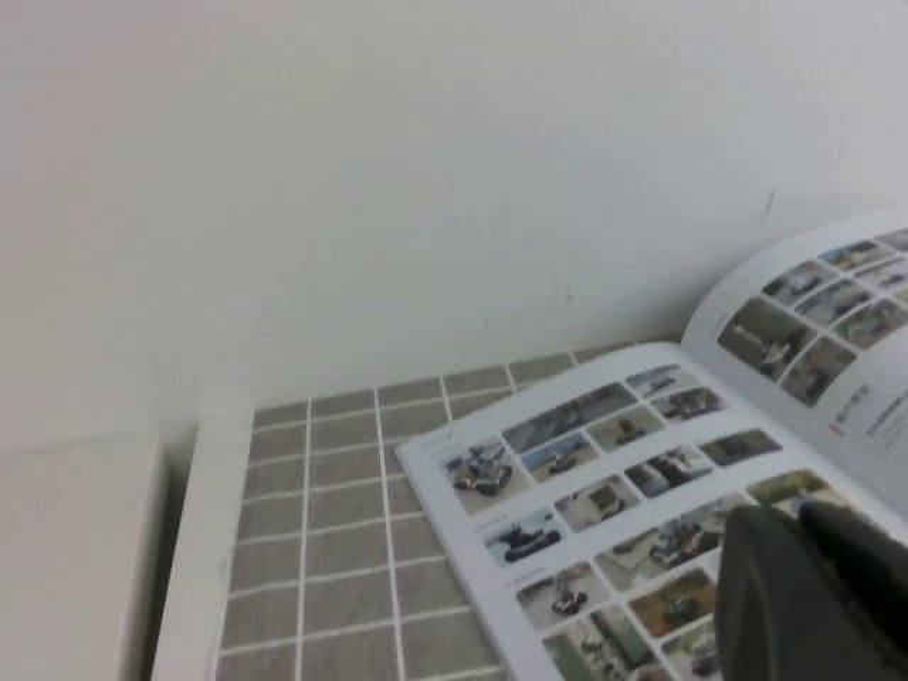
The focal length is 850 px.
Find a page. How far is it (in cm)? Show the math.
Position in the image: (578, 500)
Opposite edges: (475, 604), (802, 440)
Span in the image = √((802 − 475)² + (604 − 440)²) = 366 px
Physical span ≈ 21.2 cm
Distance = focal length × physical span ÷ span in the image = 850 × 21.2 ÷ 366 = 49.2 cm
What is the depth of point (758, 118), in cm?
56.3
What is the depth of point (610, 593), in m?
0.424
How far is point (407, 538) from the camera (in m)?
0.496
